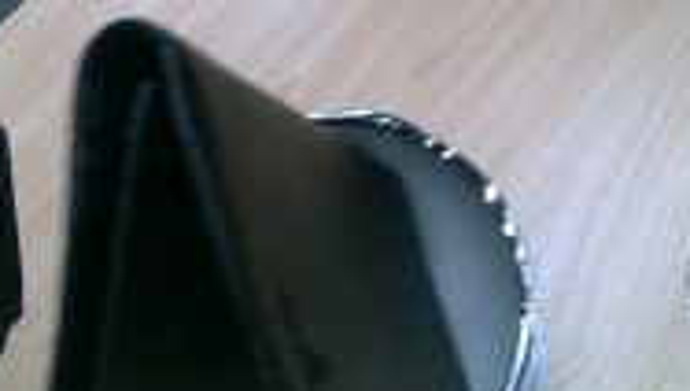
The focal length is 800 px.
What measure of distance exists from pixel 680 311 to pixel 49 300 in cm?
27.5

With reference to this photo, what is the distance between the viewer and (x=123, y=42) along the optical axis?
0.142 meters

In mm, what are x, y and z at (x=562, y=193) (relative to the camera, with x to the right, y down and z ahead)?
(93, -2, 360)

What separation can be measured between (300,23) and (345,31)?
25 millimetres

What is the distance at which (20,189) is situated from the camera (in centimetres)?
40.8

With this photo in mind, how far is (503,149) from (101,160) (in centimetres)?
25.9

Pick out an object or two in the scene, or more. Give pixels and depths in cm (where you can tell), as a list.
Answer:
- black wallet (226, 300)
- white bowl (496, 285): 27.8 cm

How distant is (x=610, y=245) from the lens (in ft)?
1.138

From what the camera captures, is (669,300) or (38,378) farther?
(38,378)

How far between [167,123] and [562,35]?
29.1 centimetres

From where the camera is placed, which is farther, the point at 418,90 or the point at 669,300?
the point at 418,90

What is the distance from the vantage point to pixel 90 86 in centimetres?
14.3

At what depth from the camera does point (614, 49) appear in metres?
0.388

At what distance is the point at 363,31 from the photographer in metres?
0.418

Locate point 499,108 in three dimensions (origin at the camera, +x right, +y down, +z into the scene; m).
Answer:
(0.072, -0.042, 0.384)

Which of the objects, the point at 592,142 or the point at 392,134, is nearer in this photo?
the point at 392,134

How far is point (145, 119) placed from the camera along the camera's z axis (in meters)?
0.144

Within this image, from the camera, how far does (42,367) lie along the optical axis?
363mm
